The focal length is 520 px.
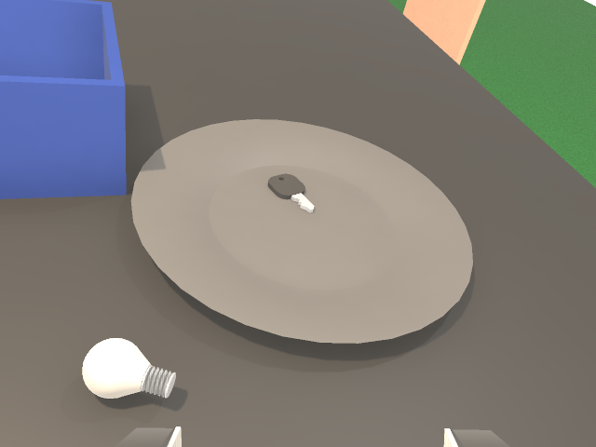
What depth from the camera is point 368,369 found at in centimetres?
28.0

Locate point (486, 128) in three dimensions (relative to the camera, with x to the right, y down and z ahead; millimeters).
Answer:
(198, -100, 549)

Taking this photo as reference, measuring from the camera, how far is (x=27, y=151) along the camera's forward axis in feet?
1.014

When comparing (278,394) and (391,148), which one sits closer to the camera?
(278,394)

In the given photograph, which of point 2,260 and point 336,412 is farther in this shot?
point 2,260

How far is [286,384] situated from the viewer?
0.862 ft

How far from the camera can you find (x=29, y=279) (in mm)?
281

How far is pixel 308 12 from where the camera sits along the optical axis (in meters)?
0.729

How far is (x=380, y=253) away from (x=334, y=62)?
328 mm

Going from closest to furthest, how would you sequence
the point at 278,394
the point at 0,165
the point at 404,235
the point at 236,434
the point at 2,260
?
the point at 236,434, the point at 278,394, the point at 2,260, the point at 0,165, the point at 404,235

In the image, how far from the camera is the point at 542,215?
1.430 ft

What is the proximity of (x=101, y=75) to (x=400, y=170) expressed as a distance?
25.3cm

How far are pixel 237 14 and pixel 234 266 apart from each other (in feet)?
1.518

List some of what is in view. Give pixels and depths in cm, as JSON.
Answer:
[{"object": "key", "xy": [290, 190], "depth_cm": 37.9}, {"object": "bulb", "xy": [123, 371], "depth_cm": 22.6}, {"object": "plate", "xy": [291, 256], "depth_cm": 33.0}]

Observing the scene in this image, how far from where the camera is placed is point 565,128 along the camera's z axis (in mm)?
2617

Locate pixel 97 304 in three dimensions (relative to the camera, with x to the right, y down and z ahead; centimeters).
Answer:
(-10.7, 4.3, 27.8)

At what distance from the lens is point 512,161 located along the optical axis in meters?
0.501

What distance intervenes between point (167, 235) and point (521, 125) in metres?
0.431
